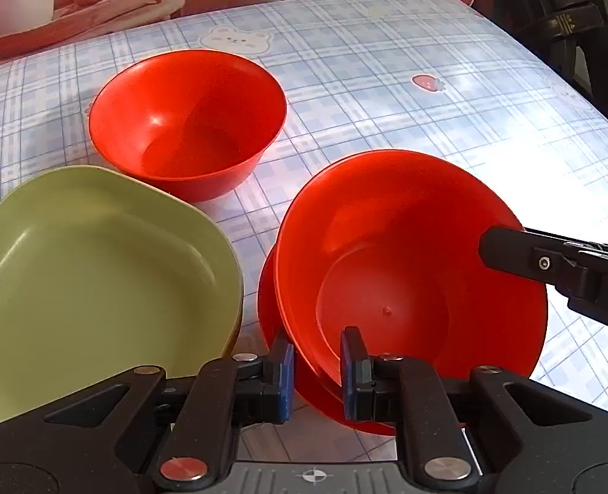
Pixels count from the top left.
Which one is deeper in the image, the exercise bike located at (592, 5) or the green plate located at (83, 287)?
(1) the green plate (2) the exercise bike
2
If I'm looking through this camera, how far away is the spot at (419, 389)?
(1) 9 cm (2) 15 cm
1
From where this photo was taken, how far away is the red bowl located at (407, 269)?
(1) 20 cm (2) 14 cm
1
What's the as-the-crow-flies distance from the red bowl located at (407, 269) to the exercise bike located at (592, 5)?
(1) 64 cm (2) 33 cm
1
